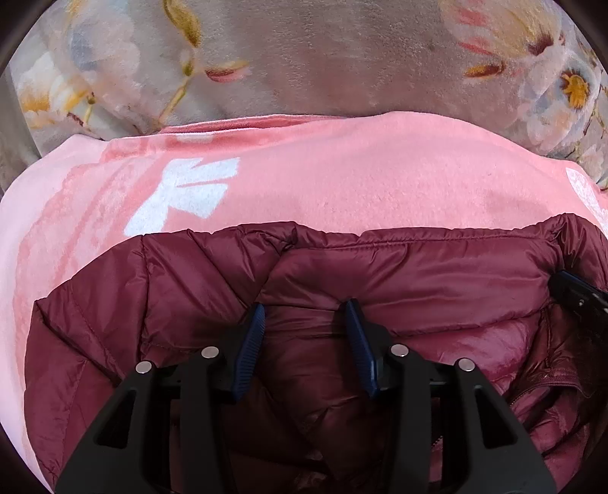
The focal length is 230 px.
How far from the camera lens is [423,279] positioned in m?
0.104

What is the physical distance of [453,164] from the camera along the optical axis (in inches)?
6.01

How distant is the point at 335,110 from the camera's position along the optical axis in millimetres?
215

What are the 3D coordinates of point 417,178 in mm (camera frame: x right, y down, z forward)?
(82, -49, 150)

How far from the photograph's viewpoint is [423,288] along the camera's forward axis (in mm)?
103

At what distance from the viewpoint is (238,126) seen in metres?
0.219

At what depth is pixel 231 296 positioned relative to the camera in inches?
4.41

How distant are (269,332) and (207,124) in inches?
8.75

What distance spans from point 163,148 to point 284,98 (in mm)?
145

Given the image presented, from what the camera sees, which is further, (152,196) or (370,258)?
(152,196)

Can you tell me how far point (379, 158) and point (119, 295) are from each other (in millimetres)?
200

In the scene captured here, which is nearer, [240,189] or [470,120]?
[240,189]

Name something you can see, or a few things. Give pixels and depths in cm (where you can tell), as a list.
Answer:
- grey floral plush blanket (323, 57): 15.5 cm
- zipper (532, 387)
- pink blanket (342, 170): 16.8 cm
- maroon puffer jacket (437, 274): 10.4 cm

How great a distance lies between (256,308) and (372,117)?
217 millimetres

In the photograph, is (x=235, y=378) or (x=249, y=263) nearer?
(x=235, y=378)

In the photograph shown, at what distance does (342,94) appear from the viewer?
0.637ft

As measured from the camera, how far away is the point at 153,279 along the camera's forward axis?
0.103 m

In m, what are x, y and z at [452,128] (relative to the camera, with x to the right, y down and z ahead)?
(0.155, -0.123, 0.185)
